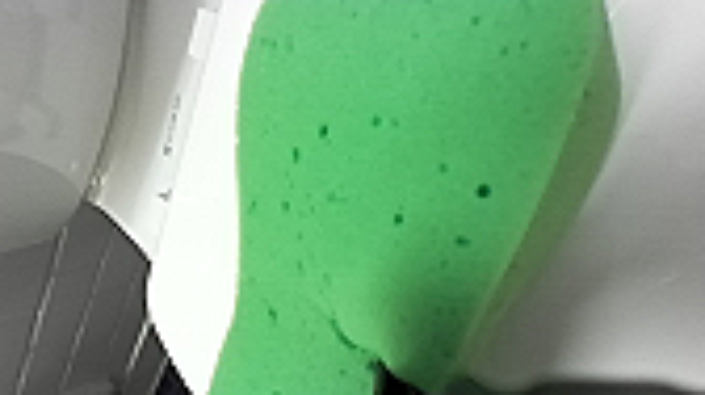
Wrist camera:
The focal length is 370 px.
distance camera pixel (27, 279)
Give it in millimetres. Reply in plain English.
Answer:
544 millimetres.
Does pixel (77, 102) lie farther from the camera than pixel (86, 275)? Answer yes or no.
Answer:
no
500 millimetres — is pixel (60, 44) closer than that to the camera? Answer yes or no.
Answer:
yes
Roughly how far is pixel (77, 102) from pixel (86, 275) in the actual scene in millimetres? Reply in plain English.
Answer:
It comes to 422 millimetres.
